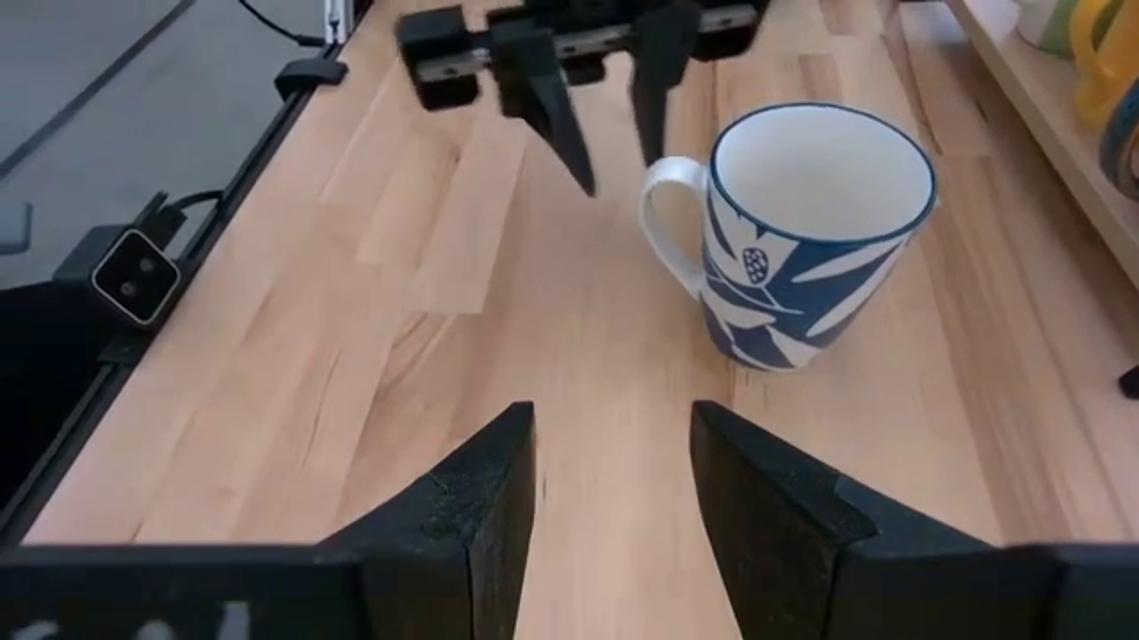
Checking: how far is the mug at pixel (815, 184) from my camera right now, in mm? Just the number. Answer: 256
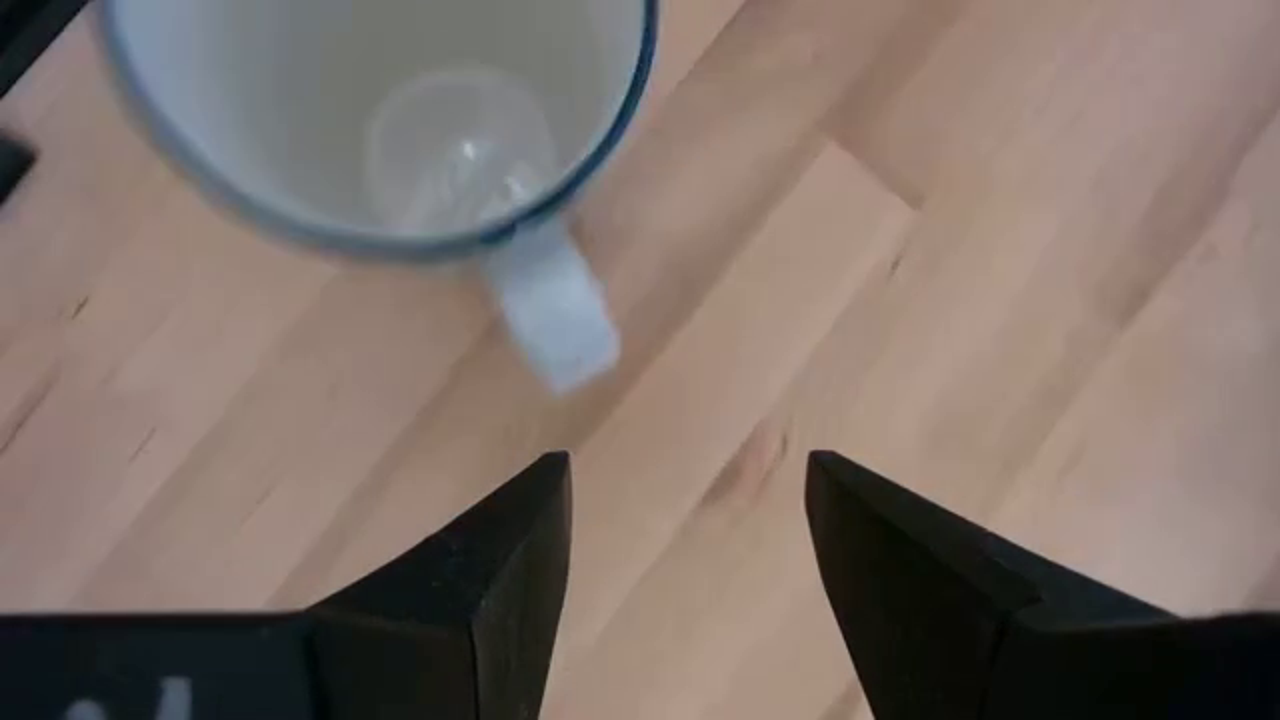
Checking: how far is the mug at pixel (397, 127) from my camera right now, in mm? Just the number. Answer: 202
